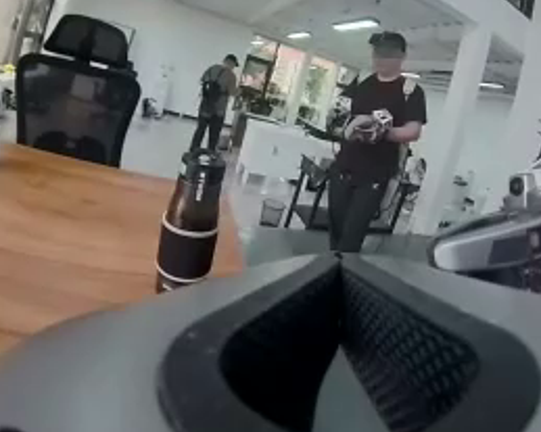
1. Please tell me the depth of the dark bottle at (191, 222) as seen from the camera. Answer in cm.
50.3 cm
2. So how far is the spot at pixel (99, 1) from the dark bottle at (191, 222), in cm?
661.6 cm
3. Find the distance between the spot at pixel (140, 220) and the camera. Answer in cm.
78.8 cm
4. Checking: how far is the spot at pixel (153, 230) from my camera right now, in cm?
76.4 cm
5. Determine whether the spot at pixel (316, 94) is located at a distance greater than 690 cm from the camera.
Nope
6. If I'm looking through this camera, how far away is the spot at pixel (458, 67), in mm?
2669 mm
